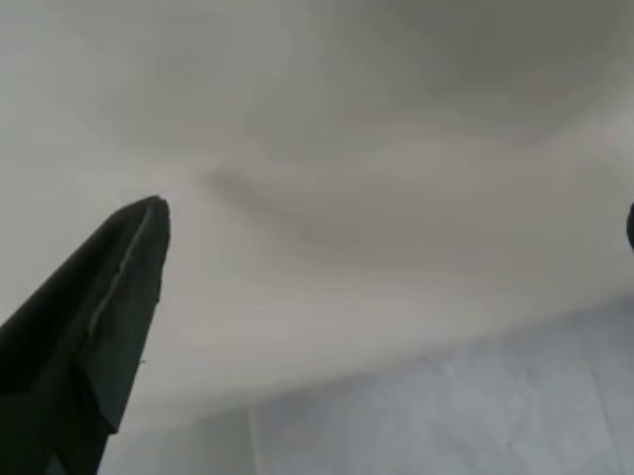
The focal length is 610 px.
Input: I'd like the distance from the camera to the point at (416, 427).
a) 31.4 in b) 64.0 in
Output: a
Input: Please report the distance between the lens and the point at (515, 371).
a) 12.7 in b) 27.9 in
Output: b
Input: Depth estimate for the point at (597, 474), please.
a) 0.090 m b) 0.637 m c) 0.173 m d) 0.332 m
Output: b
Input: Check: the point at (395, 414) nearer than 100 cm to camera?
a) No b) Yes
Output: b
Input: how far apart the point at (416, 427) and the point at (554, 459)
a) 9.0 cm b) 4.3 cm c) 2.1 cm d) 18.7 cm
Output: d
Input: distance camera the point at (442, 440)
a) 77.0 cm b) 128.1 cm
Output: a
